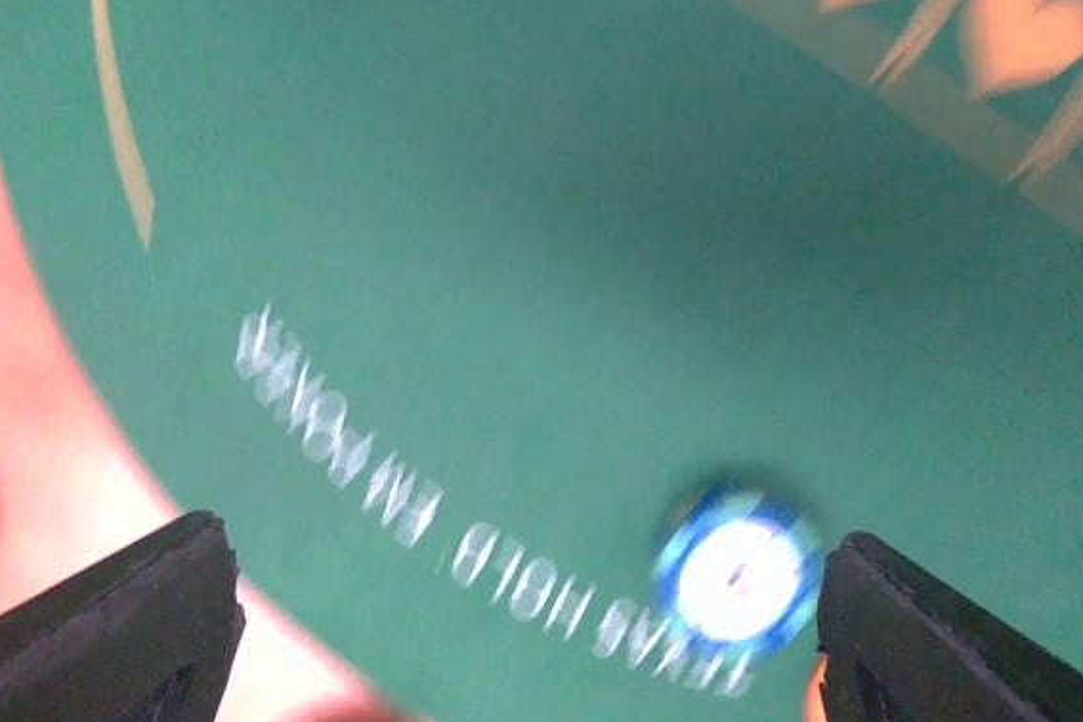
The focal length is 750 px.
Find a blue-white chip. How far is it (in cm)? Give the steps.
Pixel: (742, 556)
Endpoints: (720, 652), (756, 492)
Size in pixels = √((756 - 720)² + (652 - 492)²) = 164 px
Real size ≈ 4.0 cm
Depth = focal length · real size / size in pixels = 750 · 4.0 / 164 = 18.3 cm
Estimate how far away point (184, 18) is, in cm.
19.6
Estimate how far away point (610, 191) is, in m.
0.194
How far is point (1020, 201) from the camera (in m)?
0.191
